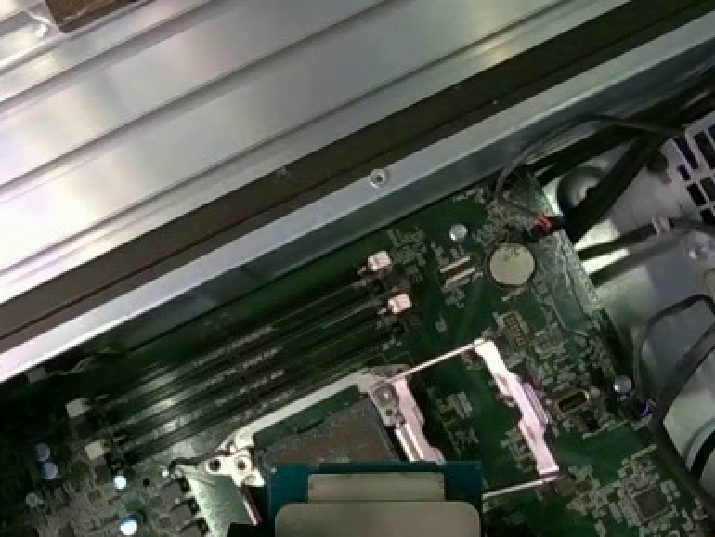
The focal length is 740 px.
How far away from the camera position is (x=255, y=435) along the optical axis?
33.0 cm

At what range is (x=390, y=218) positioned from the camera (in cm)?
32.8

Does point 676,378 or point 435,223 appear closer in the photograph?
point 676,378

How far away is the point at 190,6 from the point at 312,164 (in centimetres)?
21.1

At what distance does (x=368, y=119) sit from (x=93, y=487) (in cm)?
21.4

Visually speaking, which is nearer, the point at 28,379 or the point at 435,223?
the point at 28,379

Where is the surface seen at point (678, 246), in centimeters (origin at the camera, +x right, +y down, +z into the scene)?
(15.3, -1.1, 35.4)

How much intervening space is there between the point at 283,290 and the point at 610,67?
0.608 feet

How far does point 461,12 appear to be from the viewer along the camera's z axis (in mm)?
360

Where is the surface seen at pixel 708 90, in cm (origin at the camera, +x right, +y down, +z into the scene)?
(14.6, -7.4, 30.8)

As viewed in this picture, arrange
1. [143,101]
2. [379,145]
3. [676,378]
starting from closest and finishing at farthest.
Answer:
[379,145], [676,378], [143,101]

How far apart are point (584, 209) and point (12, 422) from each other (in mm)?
285

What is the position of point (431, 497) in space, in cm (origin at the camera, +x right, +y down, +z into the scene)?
(1.5, 4.7, 15.3)

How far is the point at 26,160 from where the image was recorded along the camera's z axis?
0.357 metres

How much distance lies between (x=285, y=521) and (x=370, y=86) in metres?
0.253

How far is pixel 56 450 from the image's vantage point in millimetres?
330

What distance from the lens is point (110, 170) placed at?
35.6 cm

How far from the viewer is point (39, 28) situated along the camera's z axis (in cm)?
36.3

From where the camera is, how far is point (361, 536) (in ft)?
0.482

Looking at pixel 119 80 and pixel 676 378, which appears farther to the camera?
pixel 119 80

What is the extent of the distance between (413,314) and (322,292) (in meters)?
0.043

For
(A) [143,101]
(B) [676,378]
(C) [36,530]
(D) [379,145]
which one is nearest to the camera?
(D) [379,145]

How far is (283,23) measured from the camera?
361 millimetres
